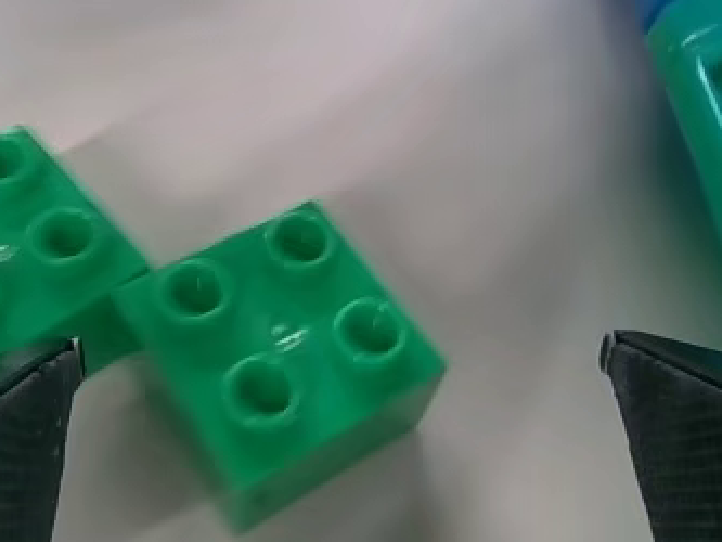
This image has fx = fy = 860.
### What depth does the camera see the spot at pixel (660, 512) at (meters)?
The spot at pixel (660, 512) sits about 0.094 m away.

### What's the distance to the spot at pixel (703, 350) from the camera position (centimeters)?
It's 9.3 cm away.

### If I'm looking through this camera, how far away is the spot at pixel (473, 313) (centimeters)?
13.8 cm from the camera.

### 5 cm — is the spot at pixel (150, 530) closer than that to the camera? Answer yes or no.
No

